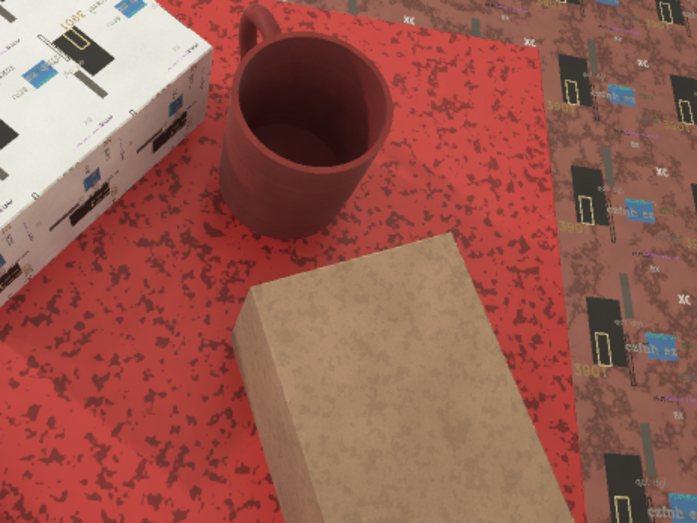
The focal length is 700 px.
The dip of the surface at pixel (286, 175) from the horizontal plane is 89°.
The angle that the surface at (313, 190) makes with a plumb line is 0°.
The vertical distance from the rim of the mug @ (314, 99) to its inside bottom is 8.0 cm.
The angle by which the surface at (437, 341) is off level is 0°.
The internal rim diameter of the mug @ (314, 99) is 6.7 cm.
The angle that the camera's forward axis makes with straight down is 24°.
